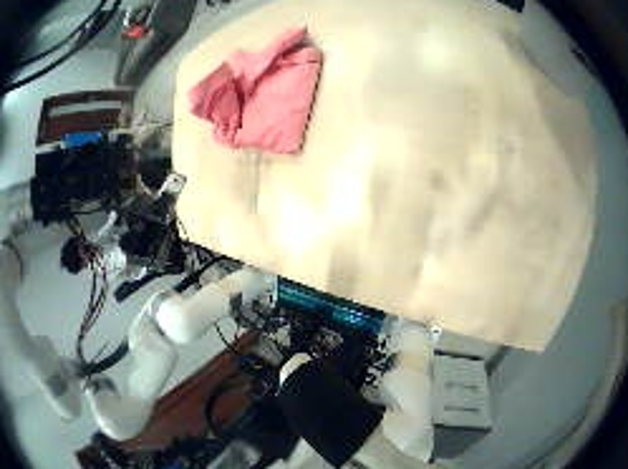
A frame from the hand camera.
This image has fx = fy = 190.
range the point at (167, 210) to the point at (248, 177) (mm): 260
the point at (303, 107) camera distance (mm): 325
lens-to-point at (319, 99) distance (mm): 330
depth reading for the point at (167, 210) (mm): 219
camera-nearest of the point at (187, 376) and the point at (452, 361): point at (452, 361)
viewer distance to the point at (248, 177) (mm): 453
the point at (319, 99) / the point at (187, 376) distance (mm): 1843
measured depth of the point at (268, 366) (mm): 296
